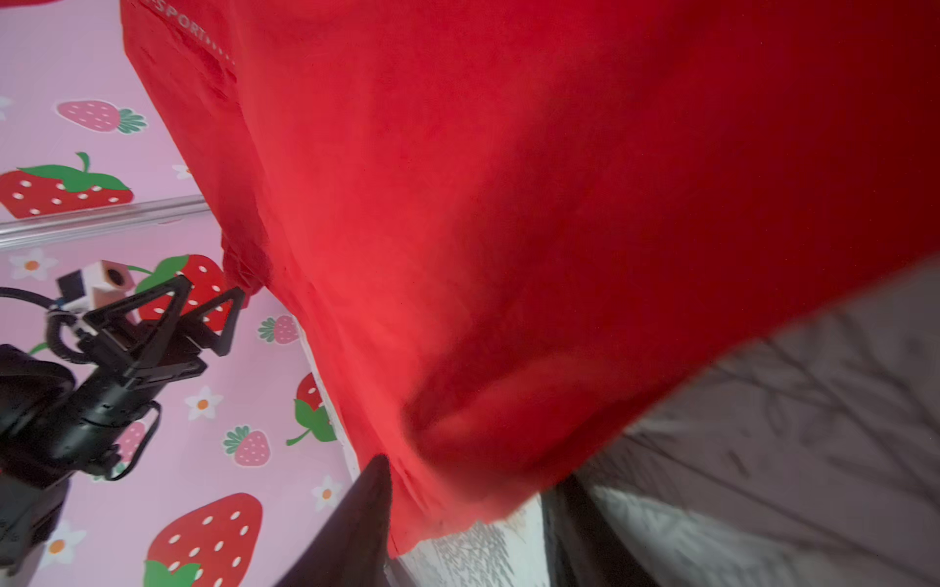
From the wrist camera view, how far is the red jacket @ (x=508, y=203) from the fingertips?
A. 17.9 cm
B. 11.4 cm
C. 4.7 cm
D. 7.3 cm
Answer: D.
